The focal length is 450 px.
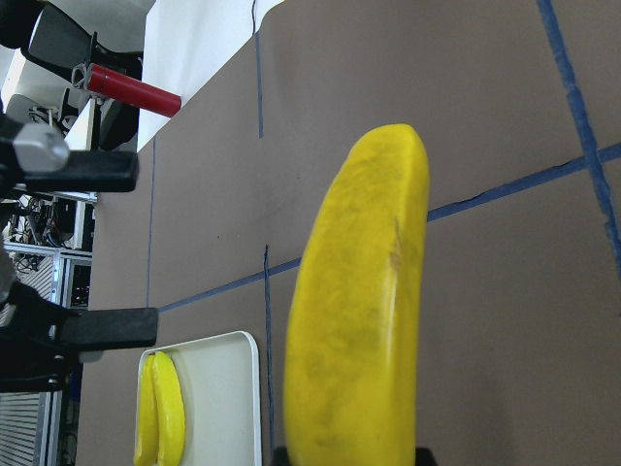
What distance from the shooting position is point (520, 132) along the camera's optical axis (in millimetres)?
366

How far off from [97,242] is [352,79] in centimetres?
96.0

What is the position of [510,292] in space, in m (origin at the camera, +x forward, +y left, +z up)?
(0.352, -0.156, -0.048)

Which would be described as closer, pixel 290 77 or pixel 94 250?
pixel 290 77

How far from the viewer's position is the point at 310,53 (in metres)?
0.606

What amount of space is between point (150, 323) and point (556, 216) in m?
0.309

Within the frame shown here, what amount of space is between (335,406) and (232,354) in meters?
0.549

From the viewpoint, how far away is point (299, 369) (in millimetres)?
124

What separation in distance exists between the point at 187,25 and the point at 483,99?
1.062m

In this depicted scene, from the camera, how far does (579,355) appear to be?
310 mm

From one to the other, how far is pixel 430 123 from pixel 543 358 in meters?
0.232

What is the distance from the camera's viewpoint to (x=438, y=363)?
390mm

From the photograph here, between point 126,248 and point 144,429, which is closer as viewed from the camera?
point 144,429

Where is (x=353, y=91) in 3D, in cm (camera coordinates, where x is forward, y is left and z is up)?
(52.8, -4.9, 16.5)

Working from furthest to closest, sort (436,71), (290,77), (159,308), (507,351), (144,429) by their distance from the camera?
(159,308) → (144,429) → (290,77) → (436,71) → (507,351)

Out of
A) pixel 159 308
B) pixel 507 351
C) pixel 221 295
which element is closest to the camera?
pixel 507 351

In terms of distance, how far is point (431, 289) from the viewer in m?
0.407

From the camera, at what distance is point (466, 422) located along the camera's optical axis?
0.363 metres

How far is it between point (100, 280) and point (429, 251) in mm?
985

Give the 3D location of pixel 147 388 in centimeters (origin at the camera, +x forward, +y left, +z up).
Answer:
(75.4, 27.5, -26.5)

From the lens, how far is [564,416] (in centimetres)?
31.0

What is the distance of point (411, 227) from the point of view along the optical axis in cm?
13.7

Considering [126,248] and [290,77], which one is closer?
[290,77]
